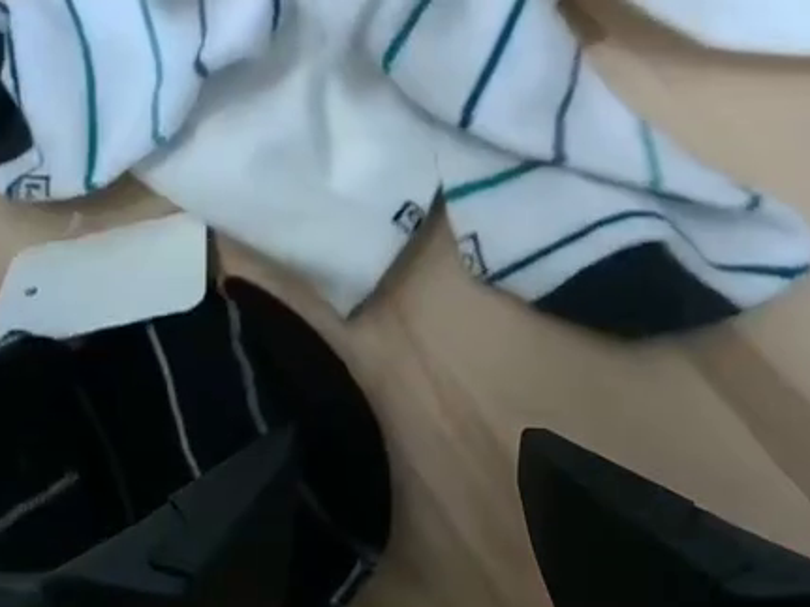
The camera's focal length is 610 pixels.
Moving forward 2.3 cm along where it's aimed, does the hand stay short of the white paper tag? Return a boolean.
true

I'm trying to aim at the white paper tag — tell me the sideways and up/down shift. Answer in a sentence.
You point straight at the white paper tag after moving 6.9 cm to the left and 2.1 cm up.

